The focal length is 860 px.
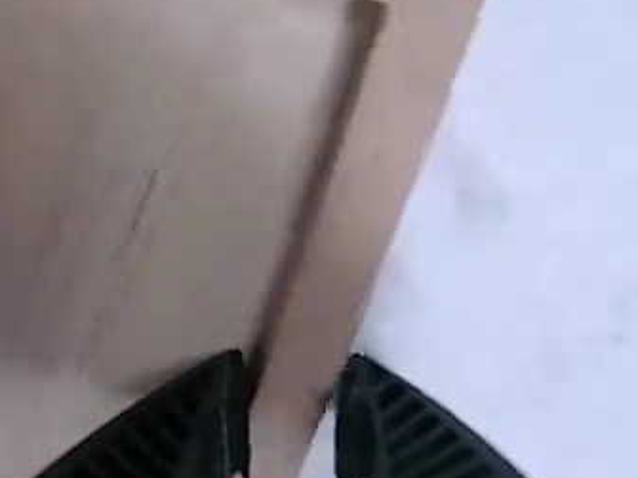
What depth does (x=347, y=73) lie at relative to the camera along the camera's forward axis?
113 mm

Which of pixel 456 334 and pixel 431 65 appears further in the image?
pixel 456 334

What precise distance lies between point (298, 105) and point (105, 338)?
0.05 m

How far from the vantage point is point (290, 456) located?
0.425 ft

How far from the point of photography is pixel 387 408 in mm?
114

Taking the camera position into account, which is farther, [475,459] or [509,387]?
[509,387]

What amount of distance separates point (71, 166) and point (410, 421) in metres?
0.06

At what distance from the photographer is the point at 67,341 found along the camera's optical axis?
13.2cm

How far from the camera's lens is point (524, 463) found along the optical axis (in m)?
0.14

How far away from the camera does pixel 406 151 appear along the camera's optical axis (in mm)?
113

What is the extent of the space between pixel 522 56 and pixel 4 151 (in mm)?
72

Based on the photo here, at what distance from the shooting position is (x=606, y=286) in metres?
0.12

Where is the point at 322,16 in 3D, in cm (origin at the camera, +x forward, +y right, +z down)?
(10.9, 0.0, -2.8)

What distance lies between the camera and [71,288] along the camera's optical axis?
12.8 cm

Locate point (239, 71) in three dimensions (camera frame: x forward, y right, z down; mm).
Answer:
(113, -11, -22)

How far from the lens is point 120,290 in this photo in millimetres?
128

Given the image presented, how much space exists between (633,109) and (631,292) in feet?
0.09

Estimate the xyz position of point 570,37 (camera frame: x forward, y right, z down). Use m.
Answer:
(0.111, 0.032, -0.026)

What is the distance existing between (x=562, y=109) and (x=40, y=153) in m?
0.07

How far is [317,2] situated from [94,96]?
0.03 meters
